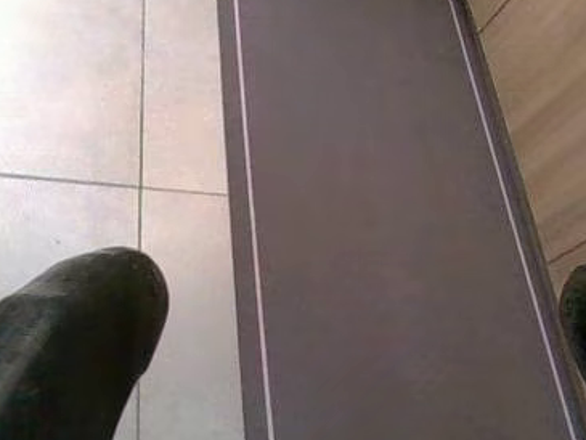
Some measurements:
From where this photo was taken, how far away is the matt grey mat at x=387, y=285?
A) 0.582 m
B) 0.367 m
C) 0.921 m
C) 0.921 m
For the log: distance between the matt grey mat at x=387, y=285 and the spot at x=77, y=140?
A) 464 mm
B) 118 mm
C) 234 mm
A) 464 mm
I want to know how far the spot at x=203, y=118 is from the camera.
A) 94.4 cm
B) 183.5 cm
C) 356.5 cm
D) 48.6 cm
A) 94.4 cm
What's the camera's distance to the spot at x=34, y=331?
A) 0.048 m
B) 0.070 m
B) 0.070 m
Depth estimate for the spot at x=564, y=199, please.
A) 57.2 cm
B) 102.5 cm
B) 102.5 cm
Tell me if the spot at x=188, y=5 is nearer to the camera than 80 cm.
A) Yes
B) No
B) No
